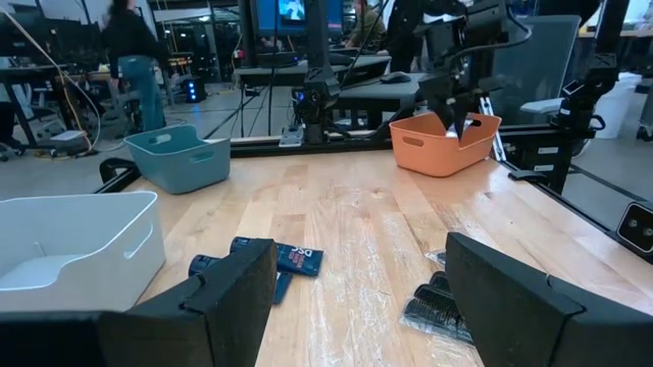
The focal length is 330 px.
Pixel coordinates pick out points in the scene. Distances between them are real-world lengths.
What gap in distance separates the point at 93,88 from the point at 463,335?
4.466m

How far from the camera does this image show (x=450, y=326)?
280mm

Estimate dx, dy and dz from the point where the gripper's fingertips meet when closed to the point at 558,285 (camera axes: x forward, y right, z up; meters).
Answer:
(-0.040, 0.038, -0.002)

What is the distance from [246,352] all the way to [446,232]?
1.254ft

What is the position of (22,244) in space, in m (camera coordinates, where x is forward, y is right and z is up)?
(0.394, -0.370, -0.069)

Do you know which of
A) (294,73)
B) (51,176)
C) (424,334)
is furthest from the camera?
(51,176)

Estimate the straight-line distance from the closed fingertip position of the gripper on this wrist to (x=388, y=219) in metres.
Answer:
0.360

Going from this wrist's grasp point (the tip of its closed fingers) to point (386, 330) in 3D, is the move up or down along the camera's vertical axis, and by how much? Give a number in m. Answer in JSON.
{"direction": "down", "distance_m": 0.106}

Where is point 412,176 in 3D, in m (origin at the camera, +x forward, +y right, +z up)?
(0.596, 0.150, 0.018)

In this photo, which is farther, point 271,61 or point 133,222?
point 271,61

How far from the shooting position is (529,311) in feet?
0.219

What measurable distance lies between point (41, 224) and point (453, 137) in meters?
0.624

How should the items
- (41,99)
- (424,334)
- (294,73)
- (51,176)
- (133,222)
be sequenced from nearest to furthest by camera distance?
(424,334)
(133,222)
(294,73)
(51,176)
(41,99)

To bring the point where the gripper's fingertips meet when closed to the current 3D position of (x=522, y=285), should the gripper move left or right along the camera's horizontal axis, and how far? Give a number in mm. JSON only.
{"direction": "right", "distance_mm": 31}

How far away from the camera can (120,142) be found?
372.4 centimetres

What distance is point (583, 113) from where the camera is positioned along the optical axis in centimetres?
73.5

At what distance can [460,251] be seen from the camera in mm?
94

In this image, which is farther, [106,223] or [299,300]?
[106,223]

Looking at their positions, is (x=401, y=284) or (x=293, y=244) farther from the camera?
(x=293, y=244)

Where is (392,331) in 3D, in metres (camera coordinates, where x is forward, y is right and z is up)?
(0.284, 0.054, -0.125)

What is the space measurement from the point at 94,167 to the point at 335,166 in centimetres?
337.0

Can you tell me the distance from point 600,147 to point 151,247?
12.794 feet

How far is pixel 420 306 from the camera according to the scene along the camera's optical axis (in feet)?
0.997

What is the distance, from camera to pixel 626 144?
10.276 ft

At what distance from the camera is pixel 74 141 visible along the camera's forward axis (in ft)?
11.481

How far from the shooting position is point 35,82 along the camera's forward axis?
344.9cm

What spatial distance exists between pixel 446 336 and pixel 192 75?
15.468ft
